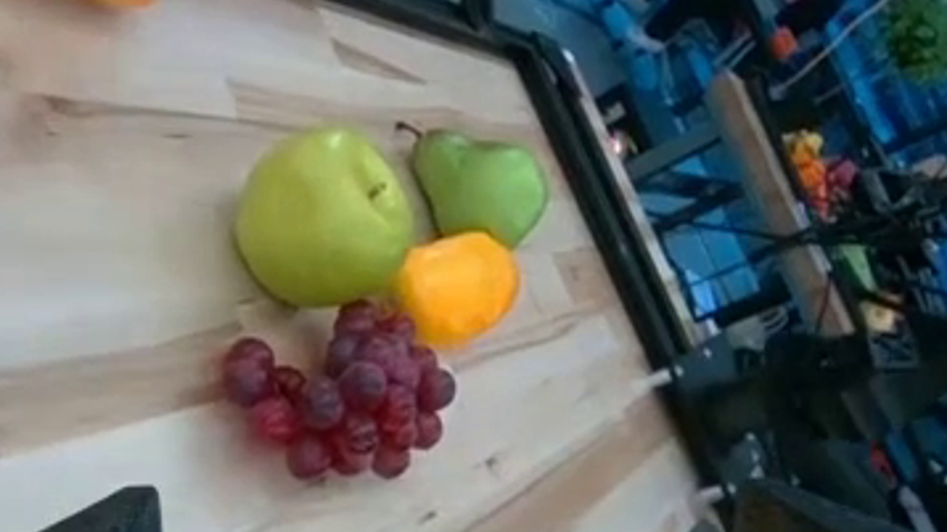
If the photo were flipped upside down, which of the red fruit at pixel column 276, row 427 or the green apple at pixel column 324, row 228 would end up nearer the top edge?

the red fruit

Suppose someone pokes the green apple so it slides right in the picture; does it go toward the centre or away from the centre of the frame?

toward the centre

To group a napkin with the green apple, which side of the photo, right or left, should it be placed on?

left

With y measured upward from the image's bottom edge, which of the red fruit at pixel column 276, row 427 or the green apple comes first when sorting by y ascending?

the red fruit

